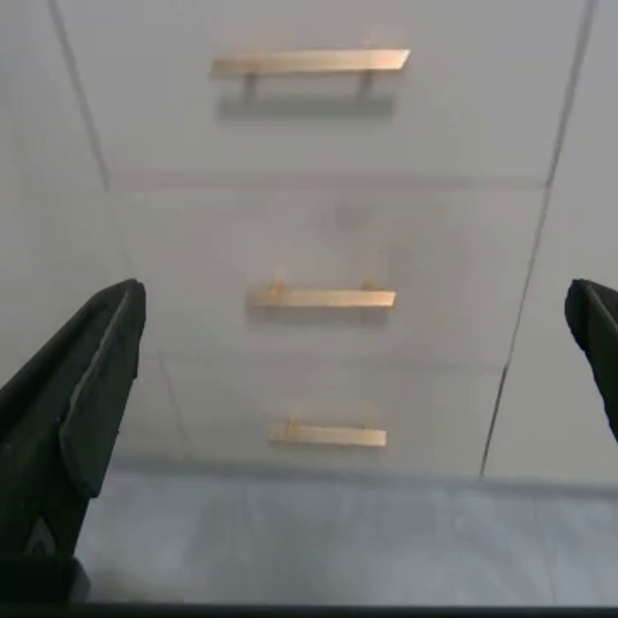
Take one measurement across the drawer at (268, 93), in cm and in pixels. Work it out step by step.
Actual span ≈ 38.7 cm
Opposite edges: (84, 93), (563, 93)
Apparent span = 563 − 84 = 479 px
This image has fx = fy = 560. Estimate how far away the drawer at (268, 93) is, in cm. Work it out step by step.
Depth = focal length × actual span / apparent span = 560 × 38.7 / 479 = 45.2 cm
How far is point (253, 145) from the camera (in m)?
0.487
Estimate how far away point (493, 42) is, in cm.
41.1
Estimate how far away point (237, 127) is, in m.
0.478
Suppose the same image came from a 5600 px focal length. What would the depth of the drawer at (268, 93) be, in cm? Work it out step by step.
Depth = focal length × actual span / apparent span = 5600 × 38.7 / 479 = 452.4 cm
